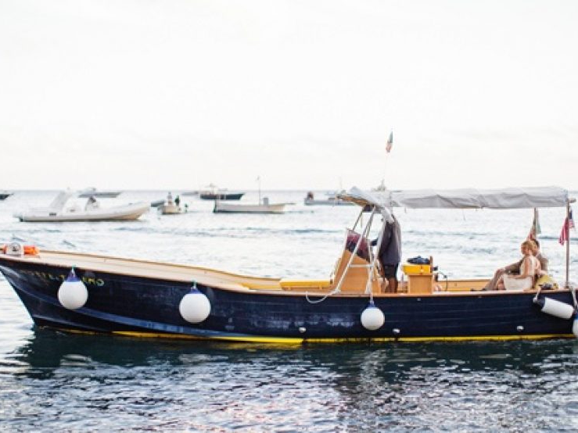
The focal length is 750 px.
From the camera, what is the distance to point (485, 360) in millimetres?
13041

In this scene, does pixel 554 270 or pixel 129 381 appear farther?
pixel 554 270

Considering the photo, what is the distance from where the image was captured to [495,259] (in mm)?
35145

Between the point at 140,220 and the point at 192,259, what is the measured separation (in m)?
36.3

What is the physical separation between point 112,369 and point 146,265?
3.49 meters

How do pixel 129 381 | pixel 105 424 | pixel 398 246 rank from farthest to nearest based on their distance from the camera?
pixel 398 246 > pixel 129 381 > pixel 105 424

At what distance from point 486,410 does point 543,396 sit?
1302 millimetres

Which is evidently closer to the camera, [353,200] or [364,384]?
[364,384]

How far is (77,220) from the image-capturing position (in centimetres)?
6057

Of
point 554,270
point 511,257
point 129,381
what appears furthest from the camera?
point 511,257

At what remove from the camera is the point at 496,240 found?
48978 millimetres

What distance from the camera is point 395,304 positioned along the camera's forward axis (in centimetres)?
1330

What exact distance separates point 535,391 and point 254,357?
466 centimetres

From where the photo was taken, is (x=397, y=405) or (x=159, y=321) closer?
(x=397, y=405)

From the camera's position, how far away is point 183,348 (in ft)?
43.9

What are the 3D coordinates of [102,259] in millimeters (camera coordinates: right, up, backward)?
(-3861, -901, -15528)

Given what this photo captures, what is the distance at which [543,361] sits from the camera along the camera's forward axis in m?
13.1

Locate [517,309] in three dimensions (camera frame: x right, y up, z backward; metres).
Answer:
(4.18, -1.70, -13.62)

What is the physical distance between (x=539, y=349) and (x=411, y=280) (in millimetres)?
2692

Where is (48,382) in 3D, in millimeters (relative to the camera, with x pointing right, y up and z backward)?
(-3714, -2571, -11588)

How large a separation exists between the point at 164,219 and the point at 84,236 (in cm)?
2927

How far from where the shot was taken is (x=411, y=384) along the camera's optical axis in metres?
11.7

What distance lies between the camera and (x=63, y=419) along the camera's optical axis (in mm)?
9908
